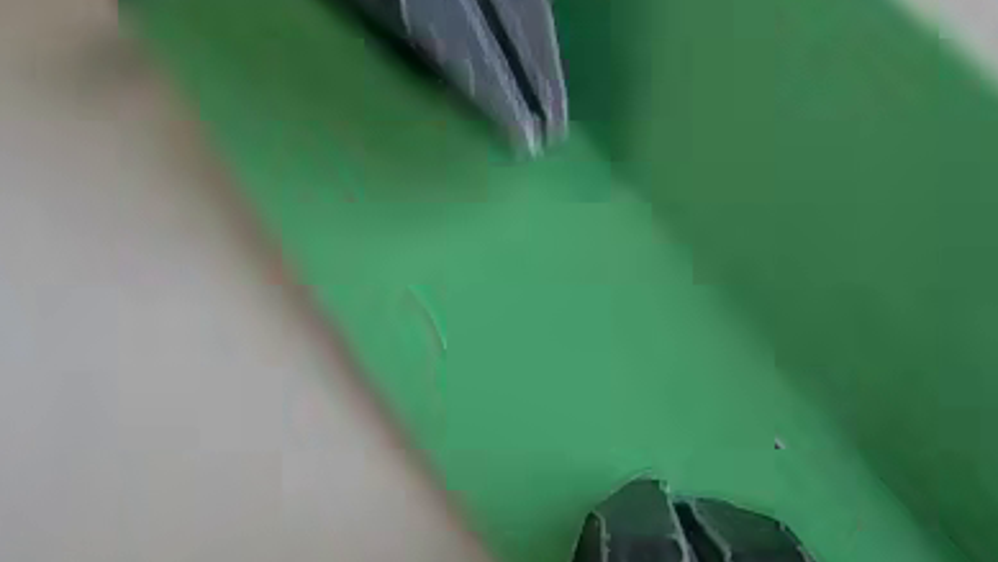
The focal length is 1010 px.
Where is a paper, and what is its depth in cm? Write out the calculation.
Location: (806, 281)
Edge pixels: (390, 404), (928, 26)
Size in pixels = sqrt((928 - 390)^2 + (404 - 26)^2) = 658 px
Real size ≈ 7.4 cm
Depth = focal length * real size / size in pixels = 1010 * 7.4 / 658 = 11.4 cm
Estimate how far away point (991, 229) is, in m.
0.104
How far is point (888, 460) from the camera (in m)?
0.102
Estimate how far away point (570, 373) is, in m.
0.111
